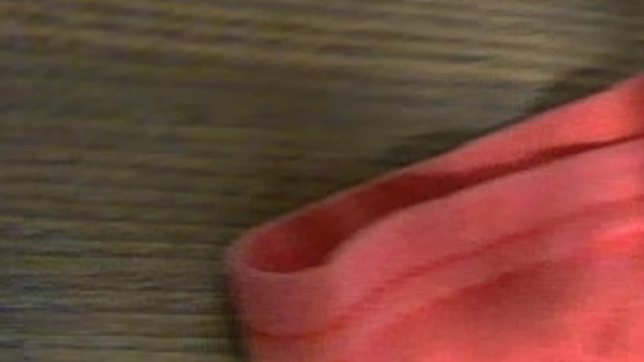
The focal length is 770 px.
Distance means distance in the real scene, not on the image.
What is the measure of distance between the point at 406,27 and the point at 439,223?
3.1 centimetres

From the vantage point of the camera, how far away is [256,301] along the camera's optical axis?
0.120 meters

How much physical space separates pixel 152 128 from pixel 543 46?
0.062m

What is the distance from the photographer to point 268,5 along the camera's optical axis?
4.93 inches

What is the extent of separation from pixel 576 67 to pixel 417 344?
0.173ft

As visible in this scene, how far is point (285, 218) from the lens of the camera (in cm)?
12.3

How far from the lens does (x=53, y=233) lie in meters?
0.123

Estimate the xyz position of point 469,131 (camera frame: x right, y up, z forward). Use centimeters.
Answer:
(2.4, 0.8, 12.5)

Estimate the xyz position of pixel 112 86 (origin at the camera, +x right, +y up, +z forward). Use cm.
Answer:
(-3.0, 1.3, 12.4)

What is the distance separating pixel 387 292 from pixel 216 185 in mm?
31

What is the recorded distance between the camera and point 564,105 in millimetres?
125

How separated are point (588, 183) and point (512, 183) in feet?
0.043

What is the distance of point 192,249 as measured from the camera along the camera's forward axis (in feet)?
0.403

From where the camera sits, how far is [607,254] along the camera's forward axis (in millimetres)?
124

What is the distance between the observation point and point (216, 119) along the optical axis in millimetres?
124

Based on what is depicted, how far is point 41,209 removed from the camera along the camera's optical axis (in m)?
0.123

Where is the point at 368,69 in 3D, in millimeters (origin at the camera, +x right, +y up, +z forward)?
(8, 17, 125)
